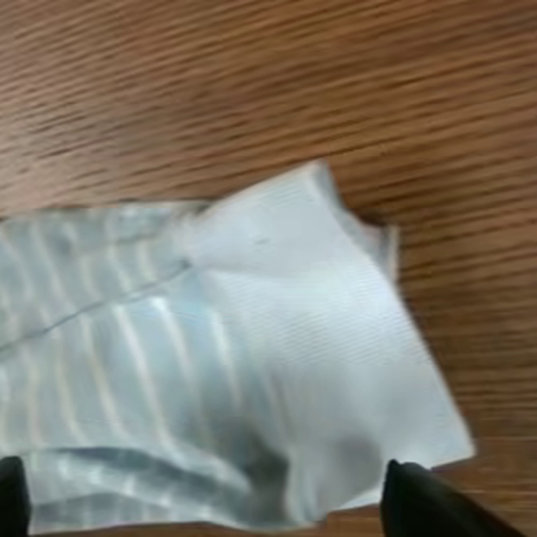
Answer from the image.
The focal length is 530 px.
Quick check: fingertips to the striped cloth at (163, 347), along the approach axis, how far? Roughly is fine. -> about 48 mm
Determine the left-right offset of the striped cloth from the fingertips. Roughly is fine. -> 15 mm to the left
